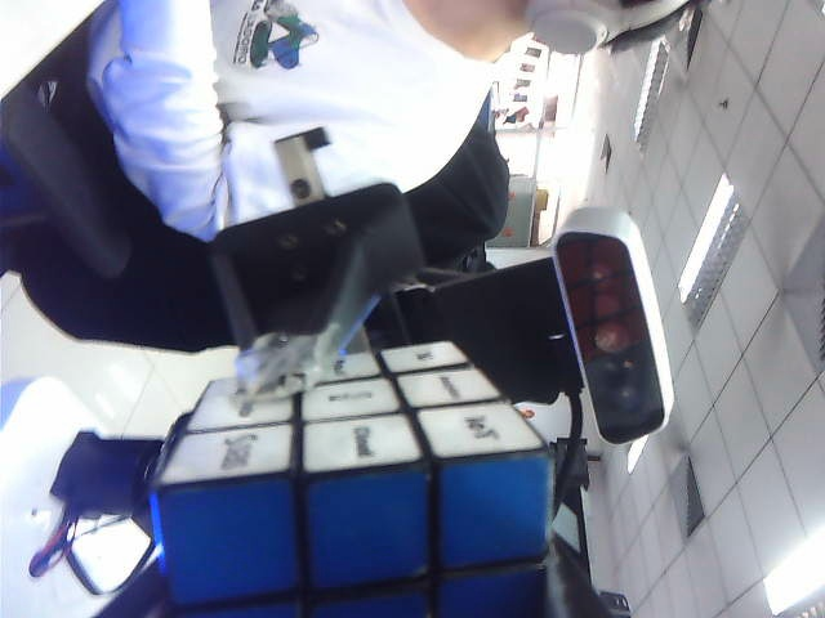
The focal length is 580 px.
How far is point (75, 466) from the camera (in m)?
0.42
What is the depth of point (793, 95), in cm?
264.0
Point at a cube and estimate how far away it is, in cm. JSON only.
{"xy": [365, 470], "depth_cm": 8.2}
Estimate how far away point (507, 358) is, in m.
0.21
